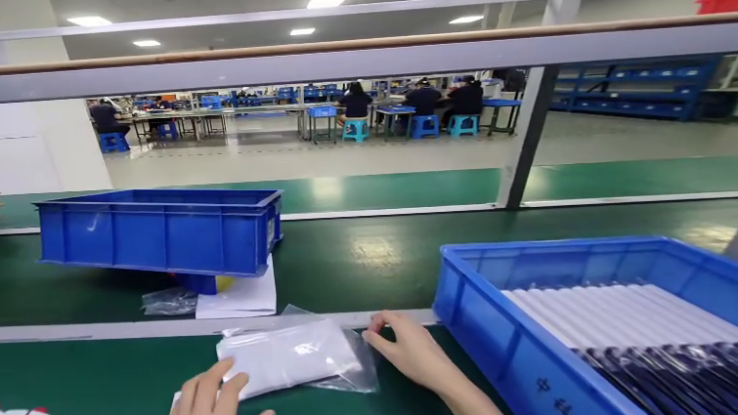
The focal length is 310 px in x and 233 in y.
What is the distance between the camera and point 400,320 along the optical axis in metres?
0.53

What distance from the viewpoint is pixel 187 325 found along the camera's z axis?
0.52m

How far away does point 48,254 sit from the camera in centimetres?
47.2

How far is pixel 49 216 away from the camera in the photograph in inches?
17.63

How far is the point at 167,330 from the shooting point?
0.50 m

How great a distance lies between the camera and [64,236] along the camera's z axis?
0.46m

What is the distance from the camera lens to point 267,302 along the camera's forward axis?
0.60 m

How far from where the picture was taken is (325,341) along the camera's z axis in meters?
0.53

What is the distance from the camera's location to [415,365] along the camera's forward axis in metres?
0.46
